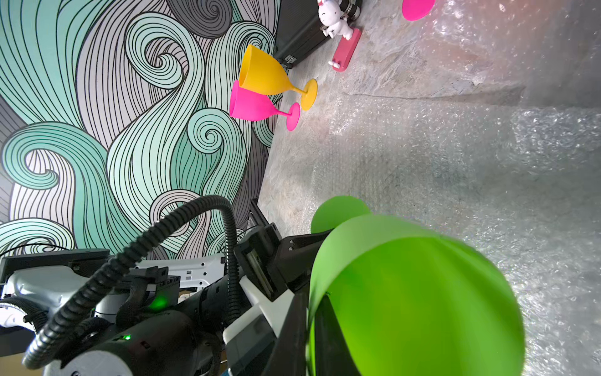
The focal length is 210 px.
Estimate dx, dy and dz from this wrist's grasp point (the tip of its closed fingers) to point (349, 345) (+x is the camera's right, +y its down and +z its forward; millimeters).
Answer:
(26, 37, 29)

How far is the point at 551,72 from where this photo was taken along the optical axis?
184mm

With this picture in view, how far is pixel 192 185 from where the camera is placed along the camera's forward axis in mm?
686

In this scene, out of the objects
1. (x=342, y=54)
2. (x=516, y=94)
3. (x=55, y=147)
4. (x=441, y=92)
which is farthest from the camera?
(x=55, y=147)

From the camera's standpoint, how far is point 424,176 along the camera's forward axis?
0.265 meters

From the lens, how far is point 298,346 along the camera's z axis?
6.7 centimetres

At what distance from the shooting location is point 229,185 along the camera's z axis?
0.742 m

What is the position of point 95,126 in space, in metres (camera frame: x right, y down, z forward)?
(-0.524, -0.141, 0.528)

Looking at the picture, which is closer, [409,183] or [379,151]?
[409,183]

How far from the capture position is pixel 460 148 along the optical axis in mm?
236

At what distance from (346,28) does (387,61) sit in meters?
0.118

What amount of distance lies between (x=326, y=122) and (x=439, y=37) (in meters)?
0.227

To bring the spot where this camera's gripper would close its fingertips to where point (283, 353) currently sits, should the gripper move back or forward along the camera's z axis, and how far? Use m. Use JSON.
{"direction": "back", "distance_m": 0.032}

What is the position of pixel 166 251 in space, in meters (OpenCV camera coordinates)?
(-0.459, 0.203, 0.704)

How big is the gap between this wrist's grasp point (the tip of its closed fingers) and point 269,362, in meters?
0.036

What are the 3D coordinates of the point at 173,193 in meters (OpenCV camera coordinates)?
(-0.415, 0.020, 0.666)

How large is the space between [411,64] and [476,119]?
126 mm

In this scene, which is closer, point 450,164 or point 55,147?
point 450,164

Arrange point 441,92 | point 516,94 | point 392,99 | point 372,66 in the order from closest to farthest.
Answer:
1. point 516,94
2. point 441,92
3. point 392,99
4. point 372,66

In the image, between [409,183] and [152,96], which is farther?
[152,96]

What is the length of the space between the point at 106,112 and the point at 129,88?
8.1cm

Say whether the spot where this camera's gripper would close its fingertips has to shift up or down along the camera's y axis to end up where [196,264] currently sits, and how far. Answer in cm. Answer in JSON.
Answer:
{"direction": "down", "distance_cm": 10.3}

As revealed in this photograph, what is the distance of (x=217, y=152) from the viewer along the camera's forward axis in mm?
686

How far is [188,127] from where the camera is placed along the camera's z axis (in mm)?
621

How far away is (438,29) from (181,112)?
618mm

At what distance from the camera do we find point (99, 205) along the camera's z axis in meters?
0.590

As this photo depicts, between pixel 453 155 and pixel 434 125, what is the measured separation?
44 millimetres
